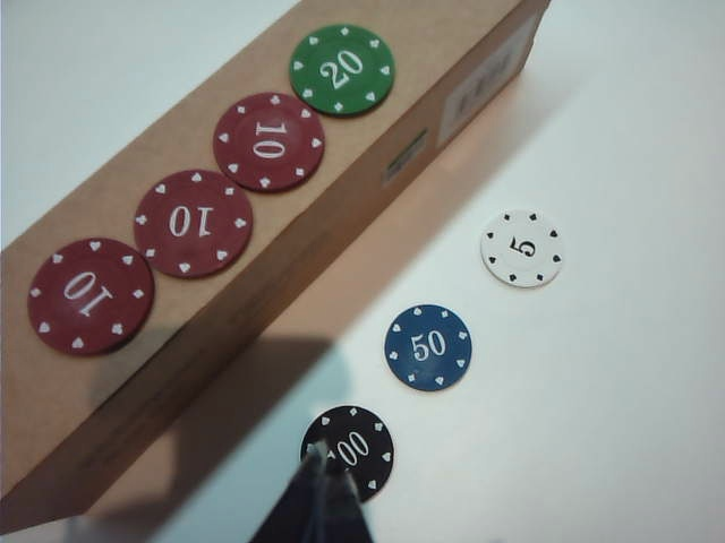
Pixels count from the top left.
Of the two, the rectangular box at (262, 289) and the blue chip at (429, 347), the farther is the blue chip.
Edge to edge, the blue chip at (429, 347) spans 3.9 centimeters.
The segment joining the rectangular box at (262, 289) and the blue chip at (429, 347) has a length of 8.0 centimeters.
